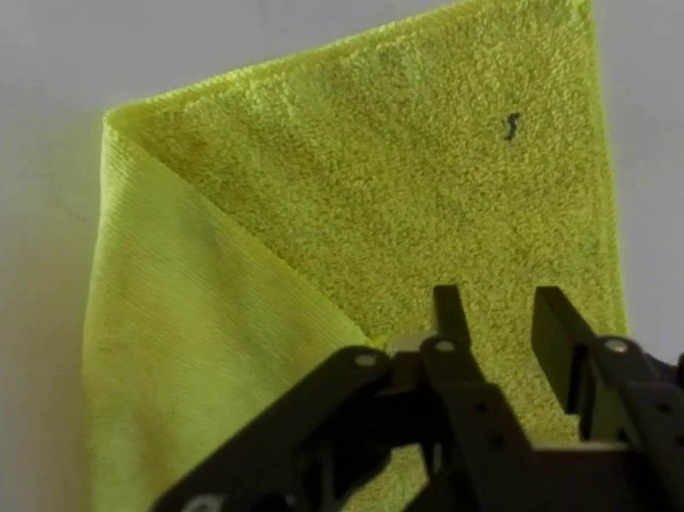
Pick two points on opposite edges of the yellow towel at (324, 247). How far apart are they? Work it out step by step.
Physical span ≈ 19.6 cm
Edges: (92, 286), (612, 199)
Apparent span = √((612 − 92)² + (286 − 199)²) = 527 px
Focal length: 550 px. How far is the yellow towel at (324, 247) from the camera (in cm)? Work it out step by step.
Depth = focal length × physical span / apparent span = 550 × 19.6 / 527 = 20.5 cm
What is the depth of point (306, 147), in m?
0.199
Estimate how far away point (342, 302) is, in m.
0.218
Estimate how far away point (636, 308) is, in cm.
21.9
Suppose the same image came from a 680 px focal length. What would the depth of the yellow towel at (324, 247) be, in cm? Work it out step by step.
Depth = focal length × physical span / apparent span = 680 × 19.6 / 527 = 25.3 cm
